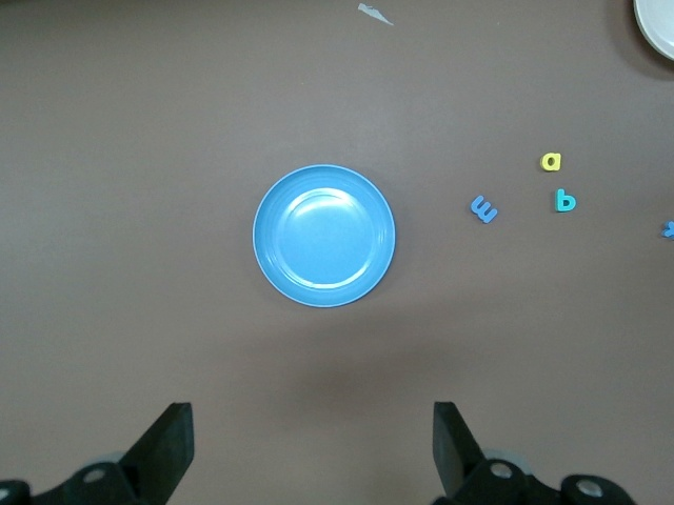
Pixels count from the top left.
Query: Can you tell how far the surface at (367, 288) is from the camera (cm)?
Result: 57.5 centimeters.
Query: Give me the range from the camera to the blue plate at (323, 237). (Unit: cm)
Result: 58.3 centimeters.
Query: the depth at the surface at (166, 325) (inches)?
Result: 23.9 inches.
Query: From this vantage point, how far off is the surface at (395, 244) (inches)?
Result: 23.2 inches.
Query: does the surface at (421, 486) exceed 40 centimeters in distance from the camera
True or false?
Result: True.
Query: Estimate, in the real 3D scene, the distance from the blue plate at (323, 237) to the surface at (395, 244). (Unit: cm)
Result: 10.3 centimeters.
